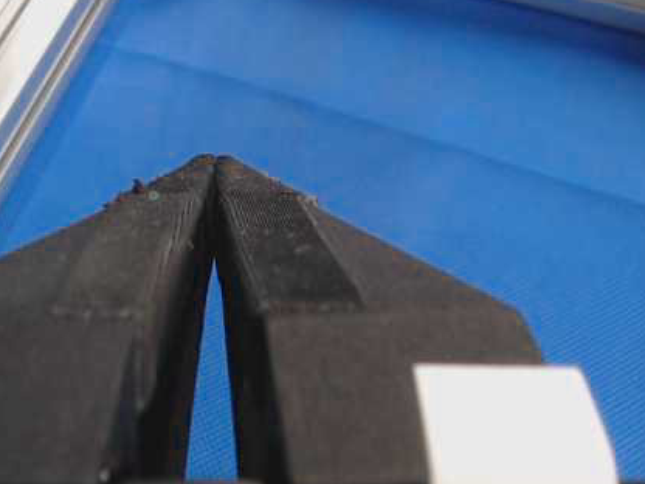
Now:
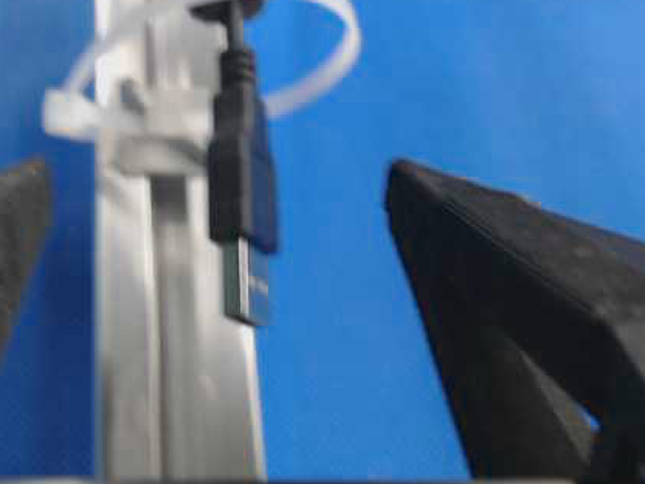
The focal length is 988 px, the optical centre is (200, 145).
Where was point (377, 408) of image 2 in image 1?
out of view
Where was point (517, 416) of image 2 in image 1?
on the gripper
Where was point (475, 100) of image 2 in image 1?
out of view
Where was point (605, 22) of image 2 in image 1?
out of view
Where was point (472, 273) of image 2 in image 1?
on the gripper
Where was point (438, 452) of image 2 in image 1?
out of view
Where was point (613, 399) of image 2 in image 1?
on the gripper
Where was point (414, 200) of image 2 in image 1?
on the gripper
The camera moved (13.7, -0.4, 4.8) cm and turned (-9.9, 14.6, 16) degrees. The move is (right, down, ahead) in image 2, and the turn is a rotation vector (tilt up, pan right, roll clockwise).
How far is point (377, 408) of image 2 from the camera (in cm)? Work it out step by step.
In image 1: out of view, so can't triangulate
Estimated depth ≈ 21.2 cm
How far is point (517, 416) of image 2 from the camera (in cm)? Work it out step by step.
In image 1: it moves with the camera, so can't triangulate
Estimated depth ≈ 11.5 cm
